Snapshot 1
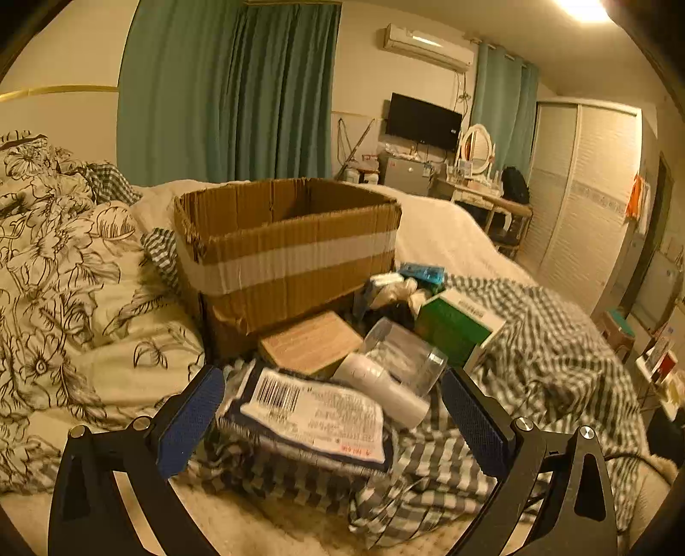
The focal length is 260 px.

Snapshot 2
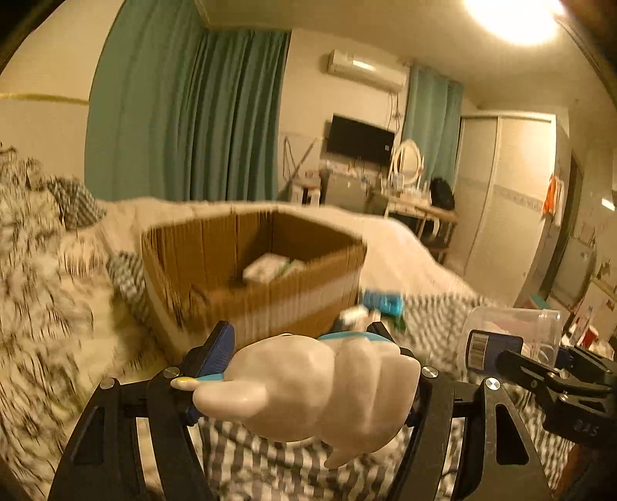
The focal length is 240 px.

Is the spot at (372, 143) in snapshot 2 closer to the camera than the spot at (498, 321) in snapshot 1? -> No.
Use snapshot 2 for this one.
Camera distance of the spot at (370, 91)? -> Approximately 77.9 inches.
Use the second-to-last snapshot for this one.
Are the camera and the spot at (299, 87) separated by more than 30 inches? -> Yes.
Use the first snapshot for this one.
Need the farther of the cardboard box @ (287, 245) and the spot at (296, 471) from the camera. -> The cardboard box @ (287, 245).
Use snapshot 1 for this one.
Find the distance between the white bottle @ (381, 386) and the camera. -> Approximately 8.9 inches.
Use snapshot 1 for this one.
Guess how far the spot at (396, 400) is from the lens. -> Approximately 8.7 inches.
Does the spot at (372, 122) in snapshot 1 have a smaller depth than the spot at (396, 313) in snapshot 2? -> No.
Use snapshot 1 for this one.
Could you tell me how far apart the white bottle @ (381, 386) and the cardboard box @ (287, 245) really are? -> Approximately 6.1 inches.
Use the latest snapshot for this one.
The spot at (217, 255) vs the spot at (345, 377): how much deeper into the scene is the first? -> Approximately 13.0 inches.
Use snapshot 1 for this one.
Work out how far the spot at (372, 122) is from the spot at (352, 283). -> Approximately 90.0 inches.
